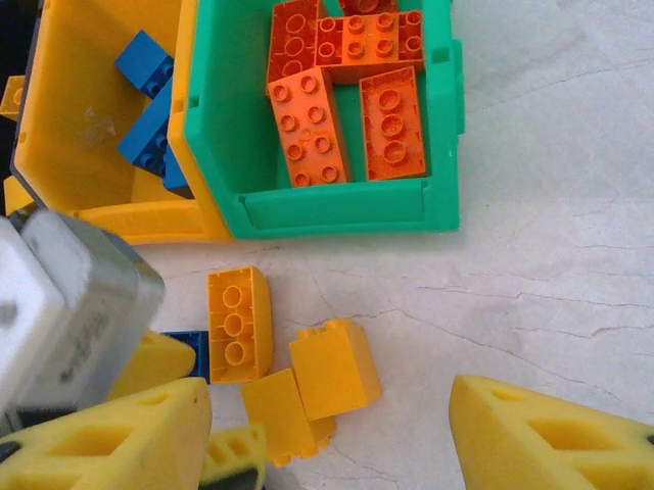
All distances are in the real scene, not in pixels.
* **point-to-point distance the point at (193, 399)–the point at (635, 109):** 0.230 metres
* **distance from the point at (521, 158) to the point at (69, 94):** 0.274 metres
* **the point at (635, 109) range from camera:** 0.192 metres
